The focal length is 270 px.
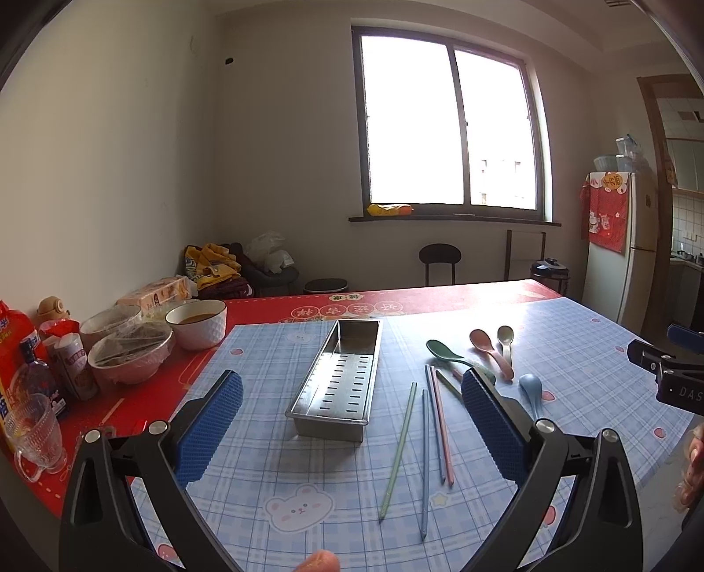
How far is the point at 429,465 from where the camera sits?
24.3 cm

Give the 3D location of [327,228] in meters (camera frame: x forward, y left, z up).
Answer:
(1.474, 0.125, 0.360)

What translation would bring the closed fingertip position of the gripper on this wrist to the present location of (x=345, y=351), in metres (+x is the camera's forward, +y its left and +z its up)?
(0.370, 0.009, -0.075)

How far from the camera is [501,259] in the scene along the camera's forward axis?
62.46 inches

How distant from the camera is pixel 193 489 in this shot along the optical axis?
0.200 m

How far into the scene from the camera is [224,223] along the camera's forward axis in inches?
55.85

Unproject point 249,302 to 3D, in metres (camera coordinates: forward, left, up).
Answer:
(0.797, 0.311, -0.029)

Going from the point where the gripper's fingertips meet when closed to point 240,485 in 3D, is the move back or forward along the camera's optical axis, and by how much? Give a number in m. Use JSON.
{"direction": "forward", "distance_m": 0.089}

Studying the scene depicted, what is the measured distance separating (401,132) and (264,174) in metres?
0.875

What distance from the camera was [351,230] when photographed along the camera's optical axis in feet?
4.874

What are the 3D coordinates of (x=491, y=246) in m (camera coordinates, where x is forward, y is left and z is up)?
(1.558, -0.906, 0.300)

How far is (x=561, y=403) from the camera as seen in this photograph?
0.282 meters

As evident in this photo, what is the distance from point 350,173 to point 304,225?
390mm

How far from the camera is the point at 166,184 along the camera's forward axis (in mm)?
879

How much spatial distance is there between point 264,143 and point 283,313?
1.131 m

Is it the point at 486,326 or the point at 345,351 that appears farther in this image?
the point at 486,326

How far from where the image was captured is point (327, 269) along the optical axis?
5.027 feet

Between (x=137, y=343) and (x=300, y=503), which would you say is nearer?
(x=300, y=503)

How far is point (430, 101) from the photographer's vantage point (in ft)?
4.588

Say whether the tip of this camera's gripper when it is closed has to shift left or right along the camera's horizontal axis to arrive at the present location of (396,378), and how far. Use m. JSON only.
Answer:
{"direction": "right", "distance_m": 0.074}

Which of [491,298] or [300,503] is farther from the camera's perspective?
[491,298]

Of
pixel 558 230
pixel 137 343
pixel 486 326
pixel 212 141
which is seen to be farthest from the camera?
pixel 558 230

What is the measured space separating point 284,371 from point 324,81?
1.587 m

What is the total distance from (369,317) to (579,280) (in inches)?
81.47

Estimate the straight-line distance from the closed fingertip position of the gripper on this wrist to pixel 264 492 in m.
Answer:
0.210

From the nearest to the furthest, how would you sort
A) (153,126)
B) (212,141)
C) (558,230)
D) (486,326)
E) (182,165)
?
(486,326)
(153,126)
(182,165)
(212,141)
(558,230)

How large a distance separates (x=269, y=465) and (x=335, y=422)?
94 mm
